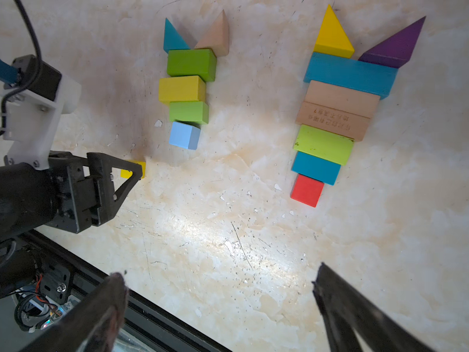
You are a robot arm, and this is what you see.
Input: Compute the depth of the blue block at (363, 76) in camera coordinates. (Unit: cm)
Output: Approximately 22.0 cm.
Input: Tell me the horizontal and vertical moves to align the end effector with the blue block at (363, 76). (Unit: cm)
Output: 15.8 cm to the right and 7.7 cm up in the gripper's own frame.
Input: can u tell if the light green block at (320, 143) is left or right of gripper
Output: Going by the photo, right.
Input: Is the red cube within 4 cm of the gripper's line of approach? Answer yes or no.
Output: no
